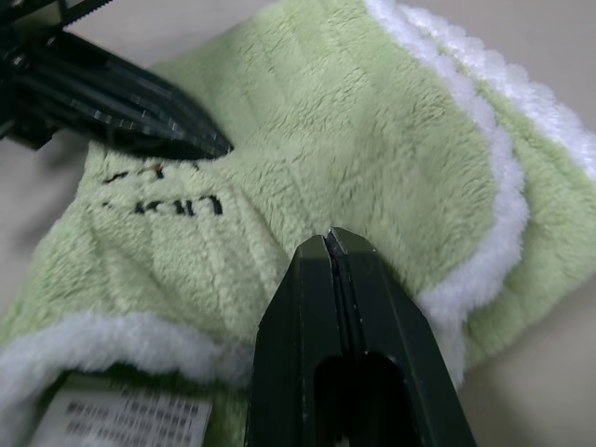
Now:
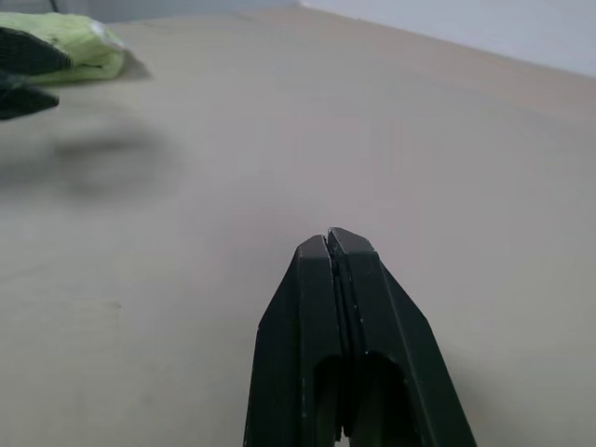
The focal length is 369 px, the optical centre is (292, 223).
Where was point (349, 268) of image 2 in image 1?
on the gripper
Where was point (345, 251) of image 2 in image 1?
on the gripper
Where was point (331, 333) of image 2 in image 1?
on the gripper
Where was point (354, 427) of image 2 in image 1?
on the gripper
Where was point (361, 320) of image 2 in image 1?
on the gripper
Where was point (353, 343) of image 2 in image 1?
on the gripper
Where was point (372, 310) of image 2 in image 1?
on the gripper
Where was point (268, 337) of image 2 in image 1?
on the gripper
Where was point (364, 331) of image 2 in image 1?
on the gripper
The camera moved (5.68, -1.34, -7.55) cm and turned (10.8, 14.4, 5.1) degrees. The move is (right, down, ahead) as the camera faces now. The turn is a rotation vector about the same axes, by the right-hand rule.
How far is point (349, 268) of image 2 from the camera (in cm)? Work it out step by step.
Same point in image 1: it moves with the camera, so can't triangulate
Depth by eye ≈ 7.1 cm
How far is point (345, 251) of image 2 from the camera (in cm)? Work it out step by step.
Same point in image 1: it moves with the camera, so can't triangulate
Depth by eye ≈ 7.6 cm
